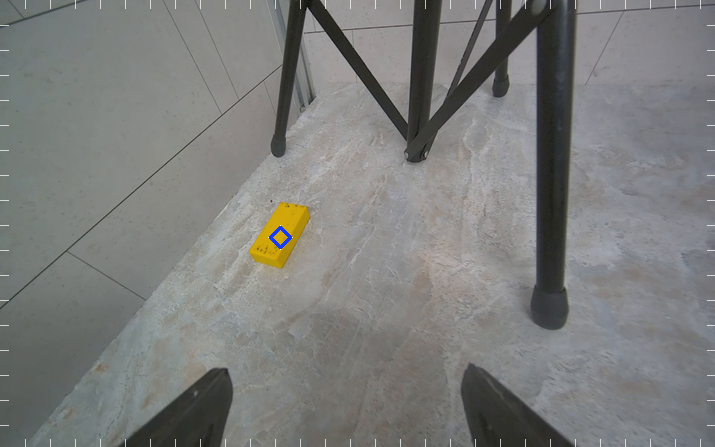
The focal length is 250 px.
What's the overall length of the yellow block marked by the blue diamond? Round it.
About 6 centimetres.
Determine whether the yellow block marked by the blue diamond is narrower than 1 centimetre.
No.
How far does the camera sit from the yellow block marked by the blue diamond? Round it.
About 22 centimetres.
